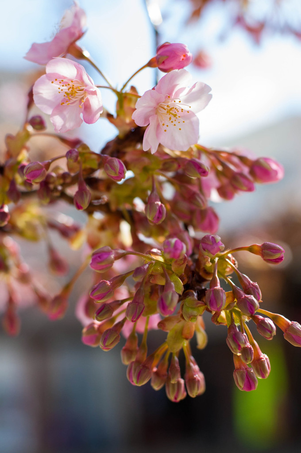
Q: How wide do my fingers need to spread to hold the white-pink open flower seen at (171,112)?
A: approx. 3.3 centimetres
Q: What would you say the width of the magenta bud seen at (172,56) is?
A: approx. 1.0 centimetres
Q: how long the magenta bud seen at (172,56) in real life
A: approx. 1.6 centimetres
Q: Give the depth of the white-pink open flower seen at (171,112) relative to the camera.
A: approx. 23.1 centimetres
